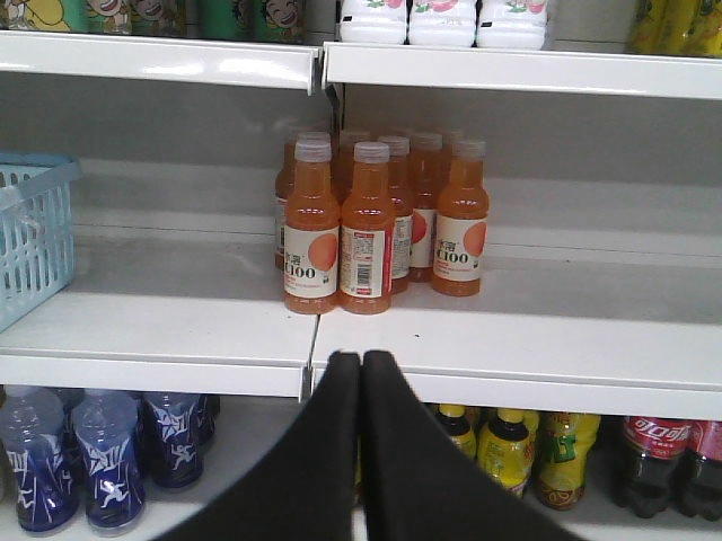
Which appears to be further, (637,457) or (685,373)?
(637,457)

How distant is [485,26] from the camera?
1.705 ft

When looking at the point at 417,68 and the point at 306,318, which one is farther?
the point at 306,318

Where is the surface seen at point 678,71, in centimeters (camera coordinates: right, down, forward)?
(24.8, -14.1, 43.4)

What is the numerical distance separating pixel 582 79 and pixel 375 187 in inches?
9.69

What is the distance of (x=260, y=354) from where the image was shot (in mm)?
566

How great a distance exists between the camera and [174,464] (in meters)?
0.765

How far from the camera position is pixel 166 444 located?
29.66 inches

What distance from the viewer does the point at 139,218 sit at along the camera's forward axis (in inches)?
33.88

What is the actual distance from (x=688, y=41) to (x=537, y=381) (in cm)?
40.7

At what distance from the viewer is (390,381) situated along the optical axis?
102mm

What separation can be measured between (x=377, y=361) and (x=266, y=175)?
2.465ft

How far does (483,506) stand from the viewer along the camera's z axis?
65 millimetres

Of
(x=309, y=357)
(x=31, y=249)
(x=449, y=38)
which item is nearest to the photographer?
(x=449, y=38)

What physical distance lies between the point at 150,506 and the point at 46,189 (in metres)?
0.436

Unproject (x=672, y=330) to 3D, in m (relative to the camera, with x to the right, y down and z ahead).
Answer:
(0.367, 0.090, 0.655)

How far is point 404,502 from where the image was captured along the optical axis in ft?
0.215
